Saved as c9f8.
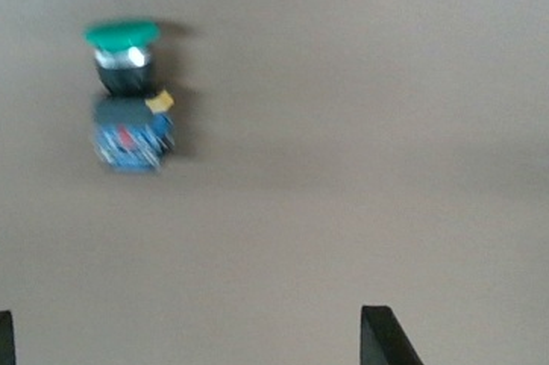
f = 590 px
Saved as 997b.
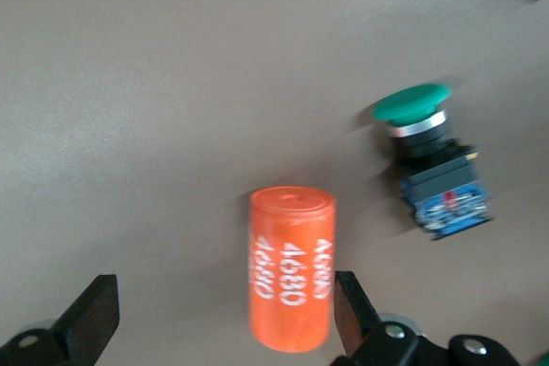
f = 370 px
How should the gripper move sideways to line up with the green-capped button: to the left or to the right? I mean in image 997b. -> right
